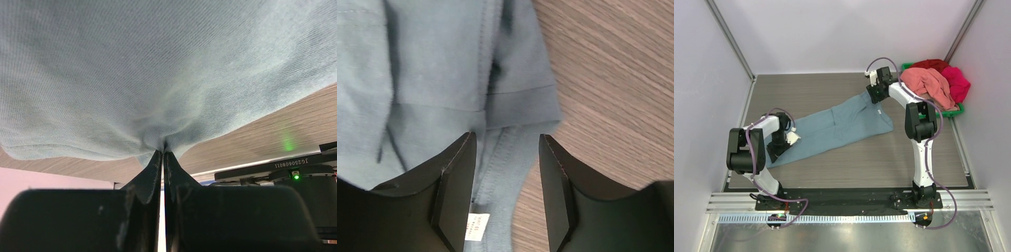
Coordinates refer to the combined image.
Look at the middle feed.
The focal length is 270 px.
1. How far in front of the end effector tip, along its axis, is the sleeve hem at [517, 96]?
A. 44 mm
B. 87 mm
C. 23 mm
C
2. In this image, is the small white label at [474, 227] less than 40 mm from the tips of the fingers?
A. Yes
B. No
B
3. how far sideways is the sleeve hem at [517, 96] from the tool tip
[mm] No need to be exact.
6 mm right.
